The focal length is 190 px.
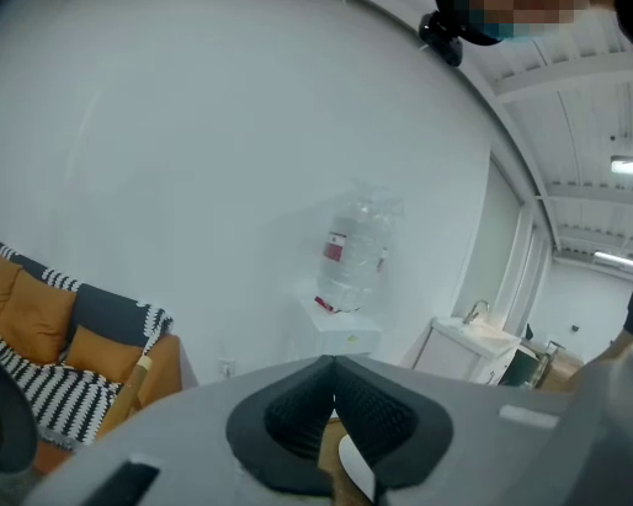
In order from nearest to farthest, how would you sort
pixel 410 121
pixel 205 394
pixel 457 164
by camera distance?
1. pixel 205 394
2. pixel 410 121
3. pixel 457 164

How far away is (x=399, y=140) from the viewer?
90.9 centimetres

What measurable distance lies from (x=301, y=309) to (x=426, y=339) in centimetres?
110.3

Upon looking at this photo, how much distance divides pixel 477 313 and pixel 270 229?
5.992 ft

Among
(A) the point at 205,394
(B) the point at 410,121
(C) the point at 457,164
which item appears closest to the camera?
(A) the point at 205,394

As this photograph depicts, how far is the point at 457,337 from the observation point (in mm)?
977

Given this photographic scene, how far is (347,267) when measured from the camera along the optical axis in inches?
25.72

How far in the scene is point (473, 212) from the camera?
1190mm

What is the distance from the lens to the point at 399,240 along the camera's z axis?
98.9 cm

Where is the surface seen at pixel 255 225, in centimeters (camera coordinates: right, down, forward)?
(-26.0, -11.7, 78.2)

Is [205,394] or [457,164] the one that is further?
[457,164]

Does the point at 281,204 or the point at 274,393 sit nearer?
the point at 274,393

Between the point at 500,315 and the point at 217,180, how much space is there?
351.4 cm

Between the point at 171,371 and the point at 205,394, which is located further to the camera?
the point at 171,371

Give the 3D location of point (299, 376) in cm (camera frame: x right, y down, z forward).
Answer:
(-0.9, 6.2, 8.3)

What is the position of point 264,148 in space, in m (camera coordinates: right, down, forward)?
(-0.228, -0.449, 0.743)

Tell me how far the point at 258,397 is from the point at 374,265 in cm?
65.0

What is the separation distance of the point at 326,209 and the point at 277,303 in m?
0.49

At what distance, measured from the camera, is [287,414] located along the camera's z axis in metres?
0.07

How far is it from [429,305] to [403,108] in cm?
130.5

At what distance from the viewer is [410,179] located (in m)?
0.96

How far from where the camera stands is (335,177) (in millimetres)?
843

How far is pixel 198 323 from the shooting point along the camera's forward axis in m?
0.77
